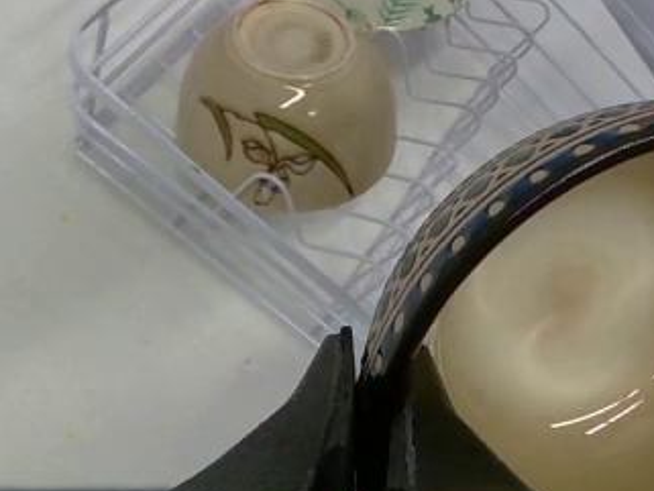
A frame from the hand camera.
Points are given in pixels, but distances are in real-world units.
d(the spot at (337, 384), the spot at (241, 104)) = 277 millimetres.
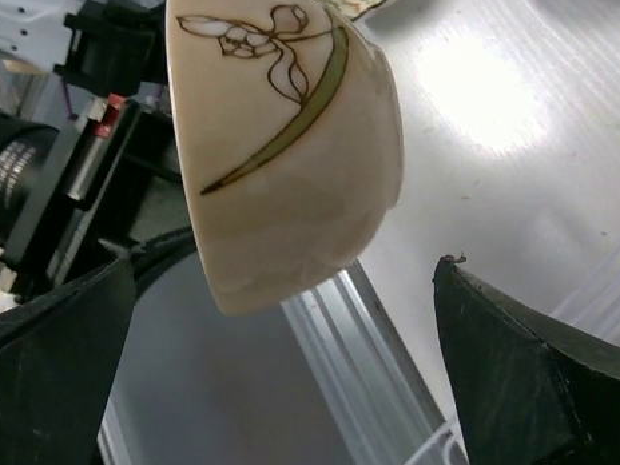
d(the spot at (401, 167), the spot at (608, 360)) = 99 millimetres.
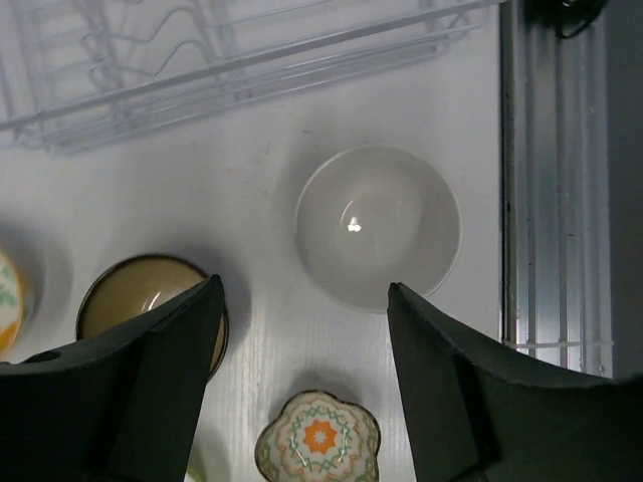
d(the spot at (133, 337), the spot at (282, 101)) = 316 millimetres.
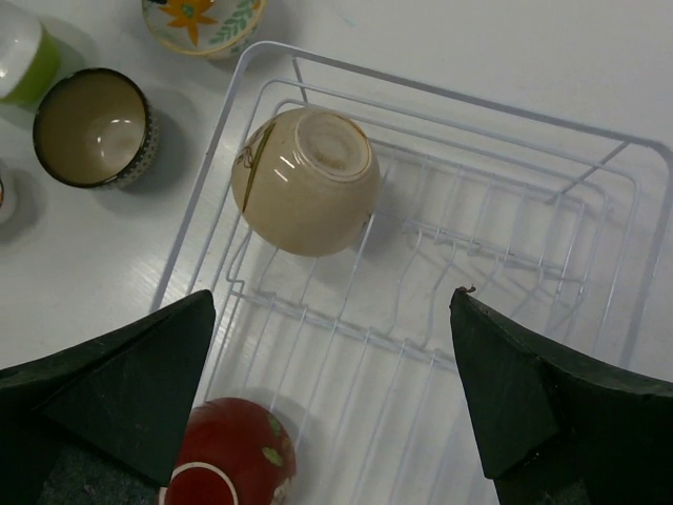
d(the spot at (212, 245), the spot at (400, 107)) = 226 millimetres.
